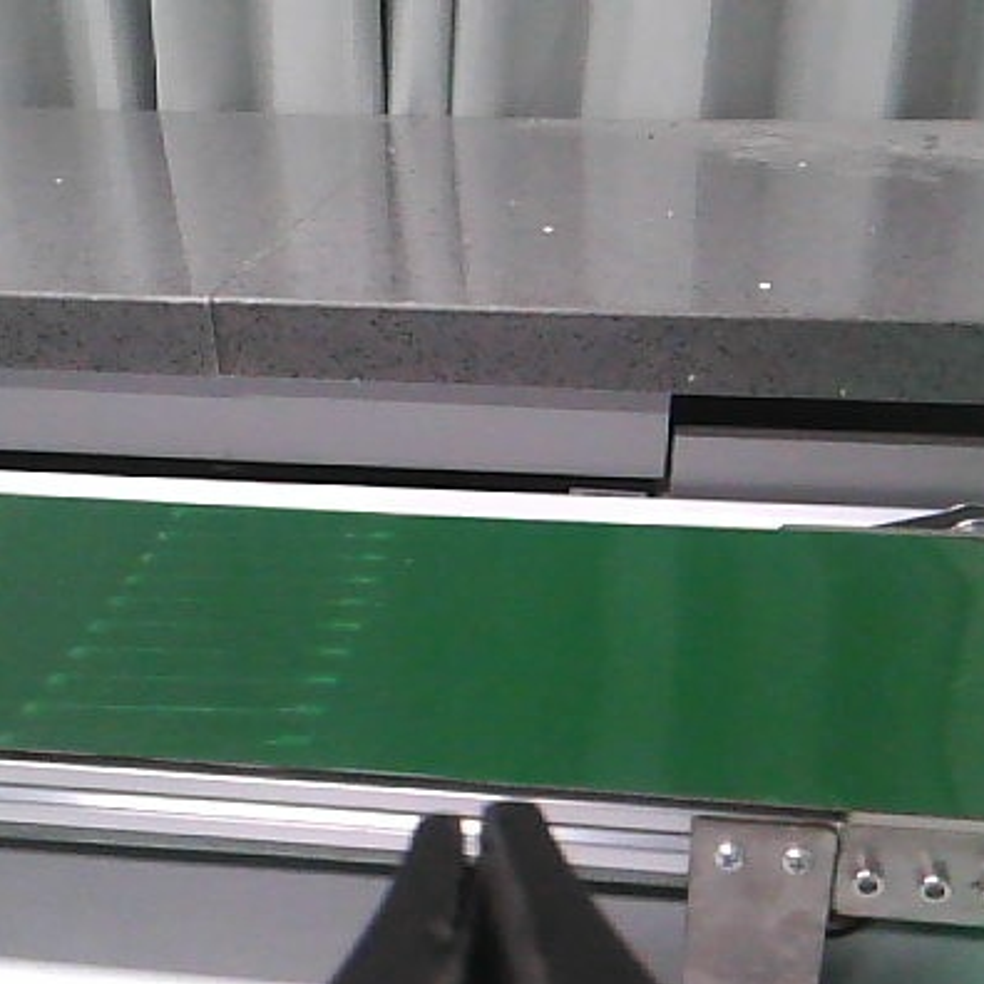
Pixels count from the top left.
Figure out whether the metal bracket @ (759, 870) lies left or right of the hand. Right.
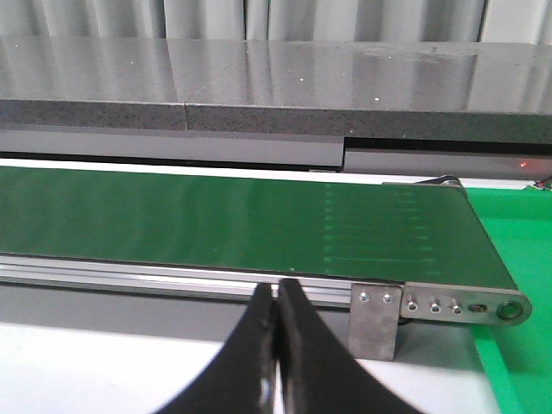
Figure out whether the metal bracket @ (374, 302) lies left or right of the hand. Right.
